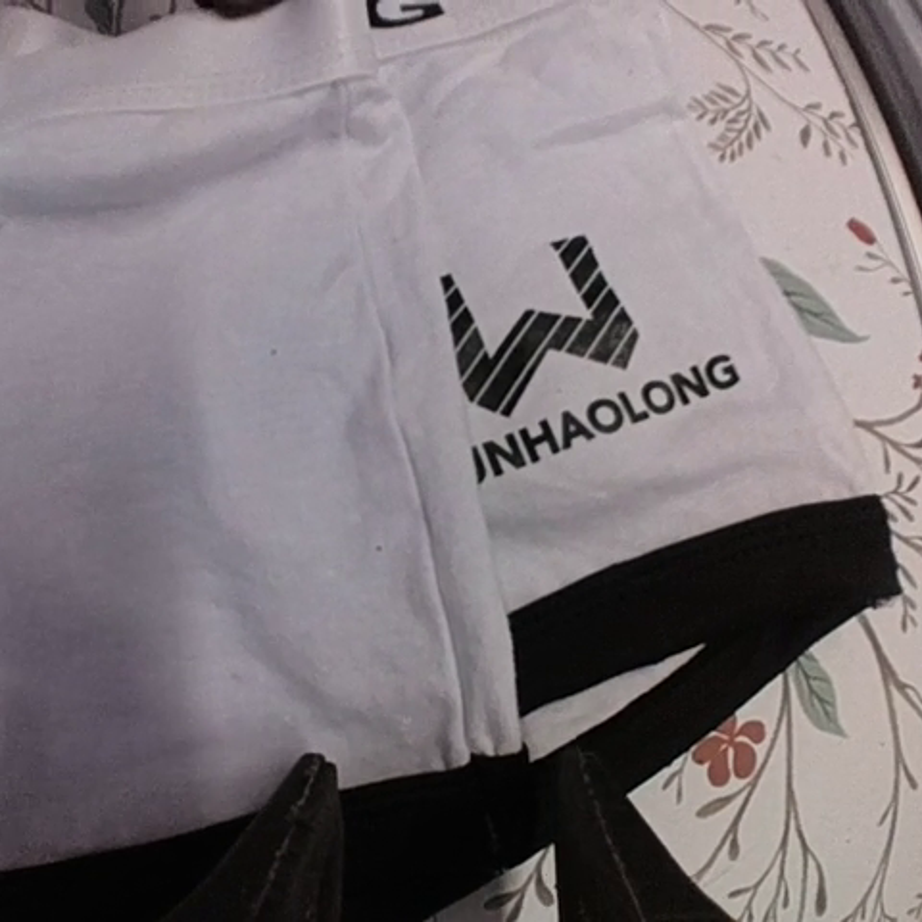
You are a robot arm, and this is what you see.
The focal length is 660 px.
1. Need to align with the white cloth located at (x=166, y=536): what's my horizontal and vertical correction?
Correction is 4.7 cm to the left and 3.1 cm up.
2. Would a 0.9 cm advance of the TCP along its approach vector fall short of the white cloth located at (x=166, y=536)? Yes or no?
yes
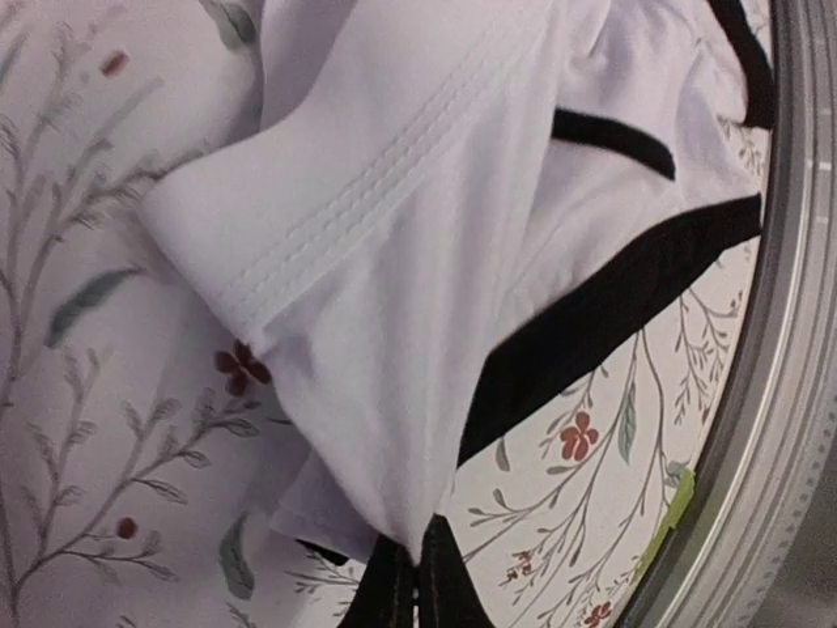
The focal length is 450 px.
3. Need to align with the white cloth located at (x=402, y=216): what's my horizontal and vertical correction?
Correction is 0.3 cm to the left and 6.4 cm up.
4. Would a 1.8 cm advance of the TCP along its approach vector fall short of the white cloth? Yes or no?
yes
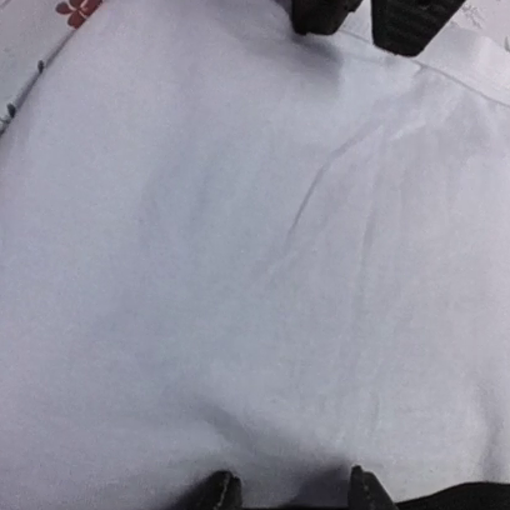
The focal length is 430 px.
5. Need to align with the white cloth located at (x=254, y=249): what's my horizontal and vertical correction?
Correction is 1.0 cm to the left and 4.7 cm up.
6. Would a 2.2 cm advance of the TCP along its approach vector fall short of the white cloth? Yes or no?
yes
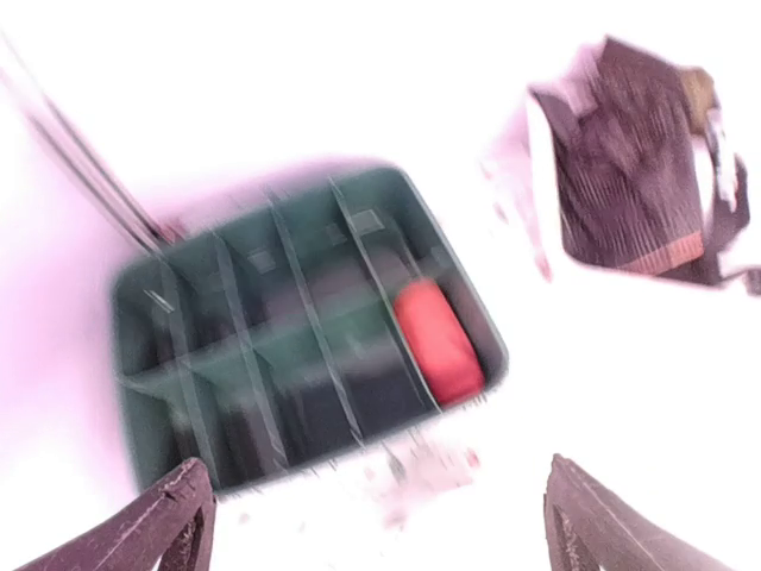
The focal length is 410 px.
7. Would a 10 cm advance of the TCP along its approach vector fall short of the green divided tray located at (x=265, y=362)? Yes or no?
yes
